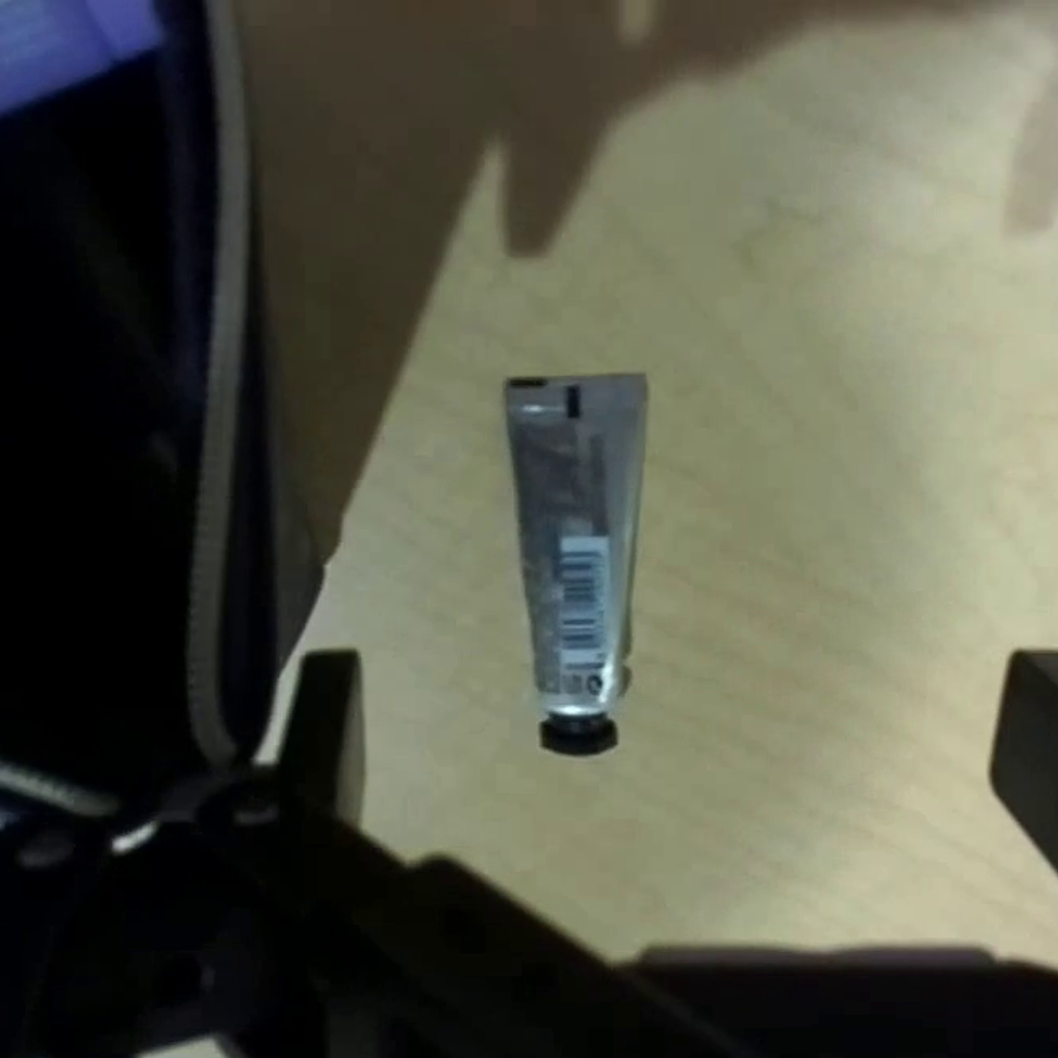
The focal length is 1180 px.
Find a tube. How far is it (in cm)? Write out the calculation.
Location: (581, 548)
Edge pixels: (575, 376), (575, 755)
Size in pixels = 755 - 376 = 379 px
Actual size ~ 8.2 cm
Depth = focal length * actual size / size in pixels = 1180 * 8.2 / 379 = 25.5 cm
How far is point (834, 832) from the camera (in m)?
0.287
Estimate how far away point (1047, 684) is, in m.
0.147
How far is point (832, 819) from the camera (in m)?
0.285
